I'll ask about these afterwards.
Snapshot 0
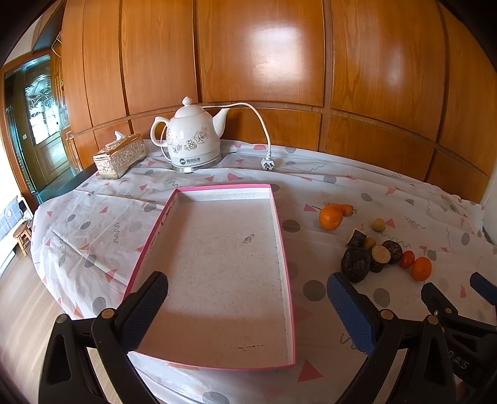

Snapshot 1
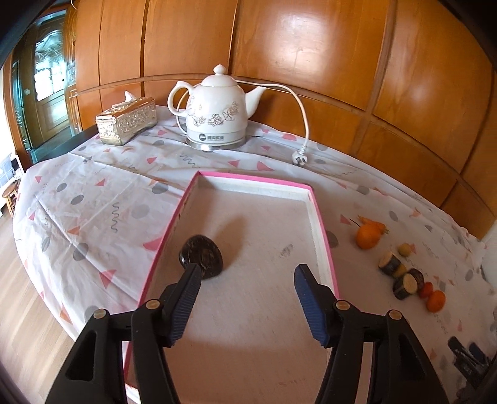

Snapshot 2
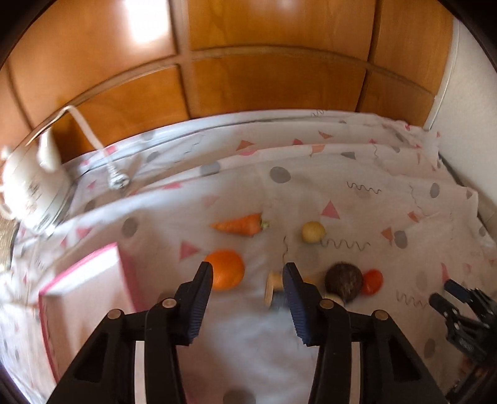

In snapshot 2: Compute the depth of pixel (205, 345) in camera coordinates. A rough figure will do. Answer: 15 centimetres
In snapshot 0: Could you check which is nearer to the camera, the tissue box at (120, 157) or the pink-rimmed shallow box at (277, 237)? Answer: the pink-rimmed shallow box
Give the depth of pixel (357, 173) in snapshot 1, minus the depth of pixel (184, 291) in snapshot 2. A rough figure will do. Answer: 33 centimetres
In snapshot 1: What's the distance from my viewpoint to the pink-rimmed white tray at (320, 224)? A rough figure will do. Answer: 24 centimetres
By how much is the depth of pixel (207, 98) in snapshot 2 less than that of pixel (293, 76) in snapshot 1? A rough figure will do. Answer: 8 centimetres
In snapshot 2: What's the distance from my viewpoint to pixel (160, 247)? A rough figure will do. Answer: 20 centimetres
